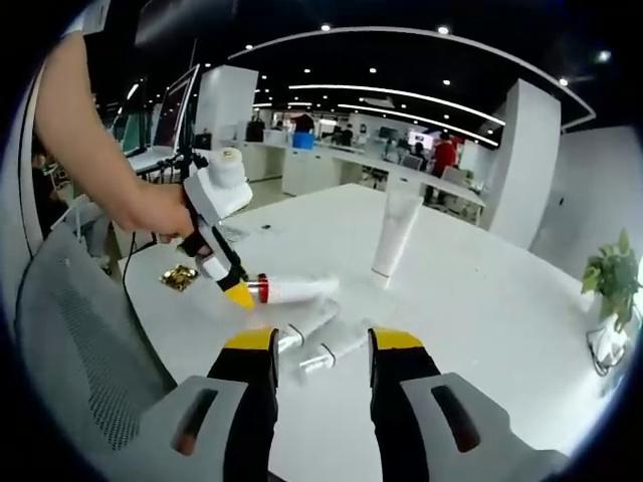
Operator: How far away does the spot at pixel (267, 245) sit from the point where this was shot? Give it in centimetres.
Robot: The z-distance from the camera to the spot at pixel (267, 245) is 46.5 cm.
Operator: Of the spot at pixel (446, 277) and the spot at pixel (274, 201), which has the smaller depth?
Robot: Between the spot at pixel (446, 277) and the spot at pixel (274, 201), the one that comes first in depth is the spot at pixel (446, 277).
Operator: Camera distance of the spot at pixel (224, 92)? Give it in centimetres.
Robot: Judging by eye, the spot at pixel (224, 92) is 337.9 cm from the camera.
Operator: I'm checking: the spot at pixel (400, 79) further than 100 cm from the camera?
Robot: Yes.
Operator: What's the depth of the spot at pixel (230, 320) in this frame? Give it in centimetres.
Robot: From the lens, the spot at pixel (230, 320) is about 26.7 cm away.
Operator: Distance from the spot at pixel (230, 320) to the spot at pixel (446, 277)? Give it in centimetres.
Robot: Measured point to point, the spot at pixel (446, 277) and the spot at pixel (230, 320) are 46.6 cm apart.
